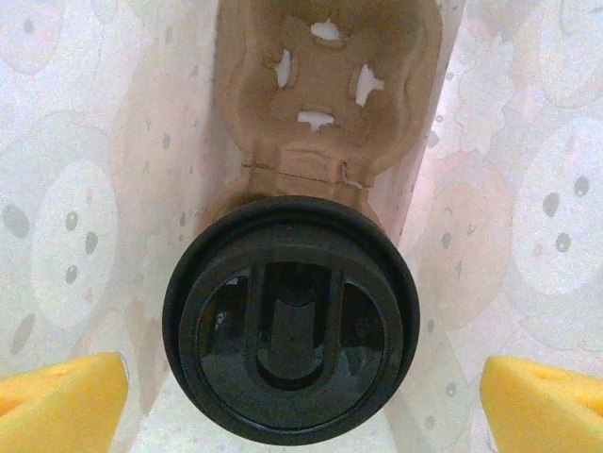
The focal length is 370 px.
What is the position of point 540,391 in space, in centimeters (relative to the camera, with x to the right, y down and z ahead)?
(4.7, 3.2, 7.2)

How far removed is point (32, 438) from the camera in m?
0.06

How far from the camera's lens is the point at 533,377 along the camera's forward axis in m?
0.08

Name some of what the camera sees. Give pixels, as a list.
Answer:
- takeout coffee (292, 330)

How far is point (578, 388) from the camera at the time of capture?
71mm

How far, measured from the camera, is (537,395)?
72mm

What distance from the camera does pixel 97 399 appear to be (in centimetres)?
8.3

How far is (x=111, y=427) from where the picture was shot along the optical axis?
3.49 inches

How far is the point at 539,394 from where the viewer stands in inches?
2.83

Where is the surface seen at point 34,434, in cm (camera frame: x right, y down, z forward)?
(-4.7, 3.6, 6.4)

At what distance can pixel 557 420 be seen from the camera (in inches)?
2.64
